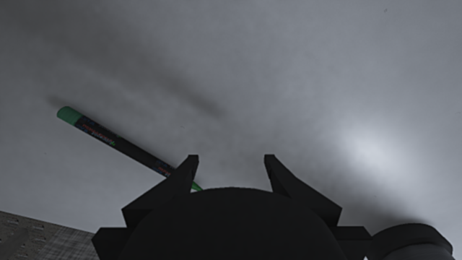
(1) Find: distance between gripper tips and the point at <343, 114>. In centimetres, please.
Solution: 10.3
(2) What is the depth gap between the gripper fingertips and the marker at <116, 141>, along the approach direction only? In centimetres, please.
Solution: 2.7
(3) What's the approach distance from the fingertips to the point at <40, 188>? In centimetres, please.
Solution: 4.7
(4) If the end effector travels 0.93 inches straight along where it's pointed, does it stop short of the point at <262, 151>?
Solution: yep
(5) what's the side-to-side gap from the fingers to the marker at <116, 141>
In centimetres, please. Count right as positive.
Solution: -10.1
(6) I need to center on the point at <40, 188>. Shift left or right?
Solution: left
